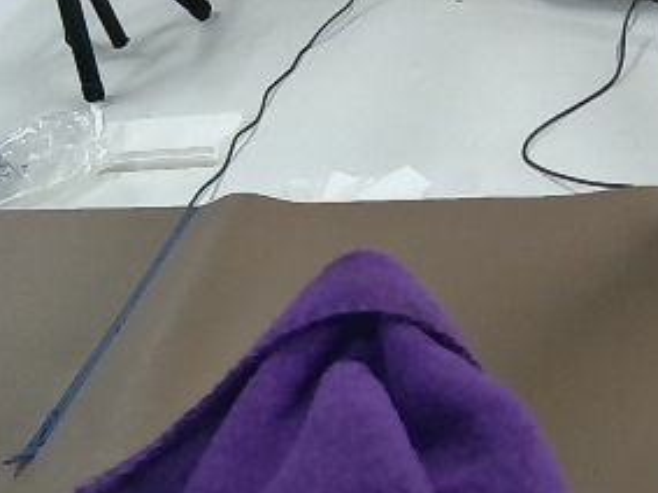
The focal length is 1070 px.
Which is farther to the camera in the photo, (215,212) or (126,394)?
(215,212)

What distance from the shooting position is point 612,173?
0.84 m

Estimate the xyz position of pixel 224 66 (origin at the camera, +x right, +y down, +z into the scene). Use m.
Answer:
(-0.118, -0.202, 1.212)

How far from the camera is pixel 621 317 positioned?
0.58 metres

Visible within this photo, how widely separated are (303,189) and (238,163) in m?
0.10

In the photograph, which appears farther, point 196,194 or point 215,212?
point 196,194

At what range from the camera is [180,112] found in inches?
45.93

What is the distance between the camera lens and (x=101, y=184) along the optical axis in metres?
1.10

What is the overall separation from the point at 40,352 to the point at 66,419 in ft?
0.27

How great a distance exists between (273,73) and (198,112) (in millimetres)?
90

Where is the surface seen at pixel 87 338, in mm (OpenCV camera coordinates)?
(-166, 63, 734)

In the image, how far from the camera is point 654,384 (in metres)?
0.54

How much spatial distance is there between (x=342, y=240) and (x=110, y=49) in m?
0.73

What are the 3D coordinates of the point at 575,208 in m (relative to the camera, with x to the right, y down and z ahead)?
(0.151, -0.023, 0.662)

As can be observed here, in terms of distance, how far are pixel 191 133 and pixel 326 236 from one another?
0.43 metres

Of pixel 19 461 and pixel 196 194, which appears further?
pixel 196 194

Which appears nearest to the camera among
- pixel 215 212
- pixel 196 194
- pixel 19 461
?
pixel 19 461

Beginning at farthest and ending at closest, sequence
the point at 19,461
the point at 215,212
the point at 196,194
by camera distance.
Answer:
the point at 196,194
the point at 215,212
the point at 19,461

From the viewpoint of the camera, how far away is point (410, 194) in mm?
904

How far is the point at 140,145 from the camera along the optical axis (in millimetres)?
1130

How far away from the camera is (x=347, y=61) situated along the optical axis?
112.5cm

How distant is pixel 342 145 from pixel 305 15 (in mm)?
294

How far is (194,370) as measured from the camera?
670 mm
